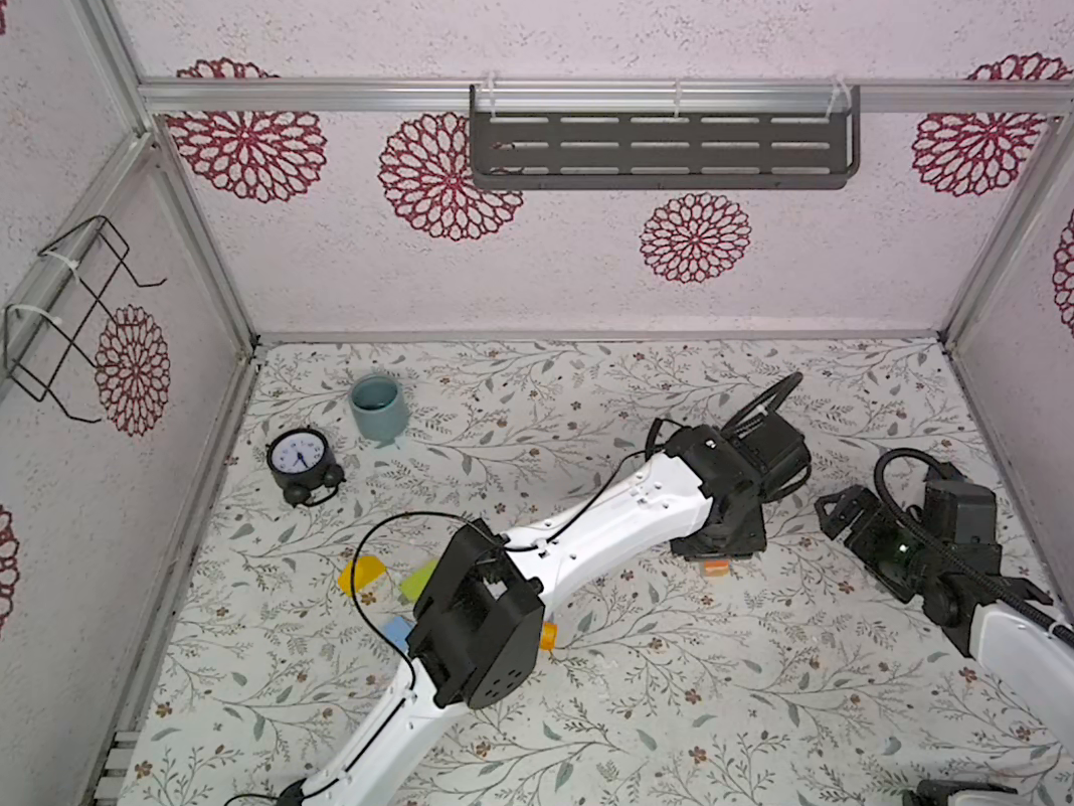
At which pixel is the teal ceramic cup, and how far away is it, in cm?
(380, 412), 105.8 cm
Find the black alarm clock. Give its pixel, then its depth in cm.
(301, 460), 105.0 cm
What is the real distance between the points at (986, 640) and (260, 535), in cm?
85.3
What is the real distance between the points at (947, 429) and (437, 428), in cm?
76.7
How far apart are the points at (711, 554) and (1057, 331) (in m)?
0.626
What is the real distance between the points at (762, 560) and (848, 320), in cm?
51.0
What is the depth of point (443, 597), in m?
0.578
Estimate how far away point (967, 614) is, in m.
0.627
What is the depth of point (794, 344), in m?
1.239
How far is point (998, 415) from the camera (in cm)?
119.5
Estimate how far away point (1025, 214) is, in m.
1.073
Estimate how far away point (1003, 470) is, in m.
1.133
